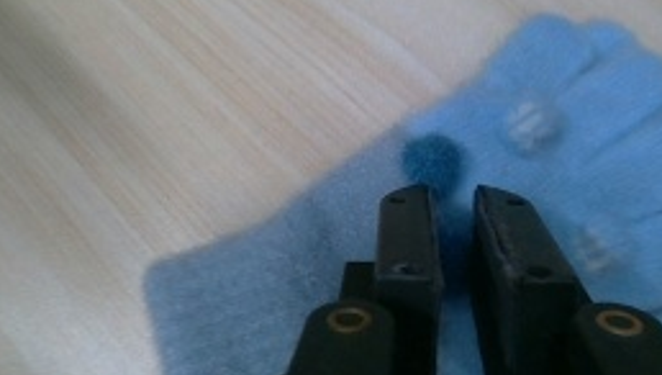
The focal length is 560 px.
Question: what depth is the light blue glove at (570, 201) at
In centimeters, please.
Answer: about 10.3 centimeters

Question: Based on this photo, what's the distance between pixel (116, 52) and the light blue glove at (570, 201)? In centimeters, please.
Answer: about 13.0 centimeters

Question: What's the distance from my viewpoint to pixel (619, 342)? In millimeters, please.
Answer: about 59 millimeters

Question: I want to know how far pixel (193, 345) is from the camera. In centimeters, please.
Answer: about 11.2 centimeters

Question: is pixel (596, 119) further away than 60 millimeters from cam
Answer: yes

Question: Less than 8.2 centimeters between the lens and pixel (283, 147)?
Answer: no

